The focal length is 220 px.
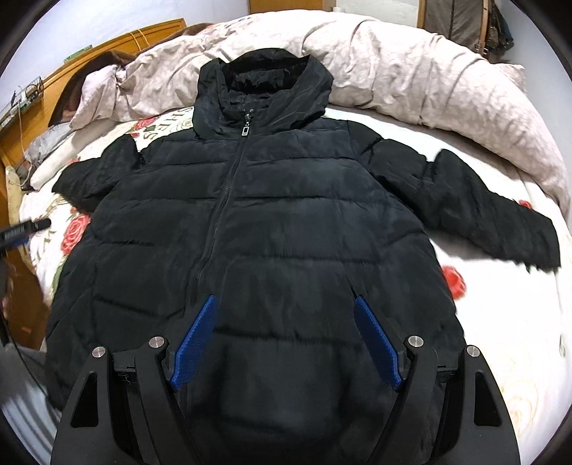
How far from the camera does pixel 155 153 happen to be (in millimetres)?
329

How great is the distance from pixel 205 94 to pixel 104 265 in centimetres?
39.0

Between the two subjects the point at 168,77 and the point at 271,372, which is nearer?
the point at 271,372

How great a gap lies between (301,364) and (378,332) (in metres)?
0.09

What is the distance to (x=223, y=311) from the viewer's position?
0.17 m

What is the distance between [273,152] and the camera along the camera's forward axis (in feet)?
1.00

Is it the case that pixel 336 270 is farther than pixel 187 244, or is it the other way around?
pixel 187 244

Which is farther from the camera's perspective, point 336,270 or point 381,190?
point 381,190

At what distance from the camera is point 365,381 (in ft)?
0.45

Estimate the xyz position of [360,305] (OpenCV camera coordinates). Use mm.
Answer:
(39, 34, 105)

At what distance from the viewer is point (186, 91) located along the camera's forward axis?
0.49 metres

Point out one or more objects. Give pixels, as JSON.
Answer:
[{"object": "rumpled pink duvet", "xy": [410, 68]}]

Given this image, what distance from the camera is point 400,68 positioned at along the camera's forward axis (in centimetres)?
32.9

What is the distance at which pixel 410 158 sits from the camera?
0.28 meters

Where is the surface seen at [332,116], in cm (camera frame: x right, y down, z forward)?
(11.0, -28.1, 43.5)

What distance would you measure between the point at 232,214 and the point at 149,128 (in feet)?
1.67

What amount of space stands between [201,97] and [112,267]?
387 mm

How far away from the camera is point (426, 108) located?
35.6cm
